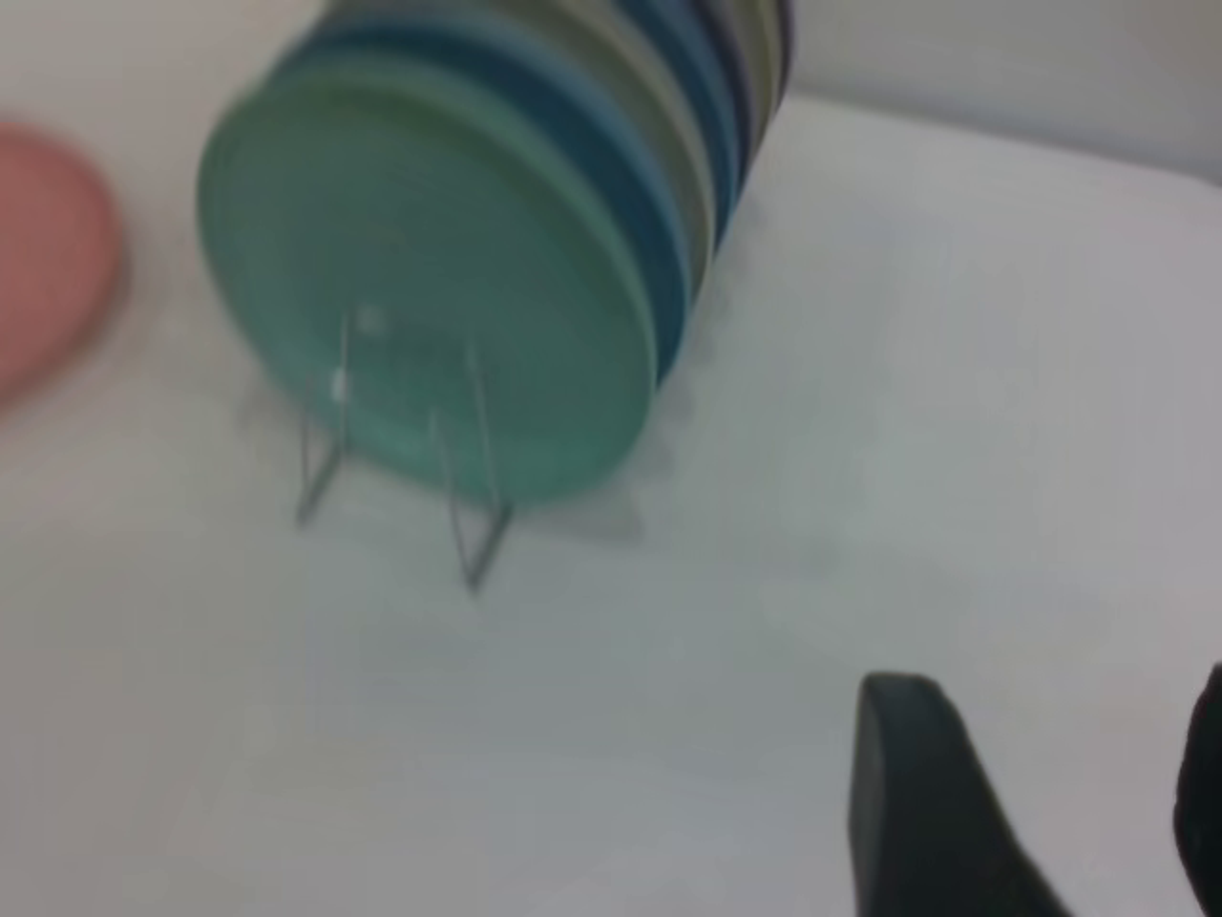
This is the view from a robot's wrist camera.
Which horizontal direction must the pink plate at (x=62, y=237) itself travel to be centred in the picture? right
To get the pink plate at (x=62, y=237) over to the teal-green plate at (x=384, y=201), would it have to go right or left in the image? right
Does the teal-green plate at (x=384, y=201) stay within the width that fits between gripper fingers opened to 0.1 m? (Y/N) N.
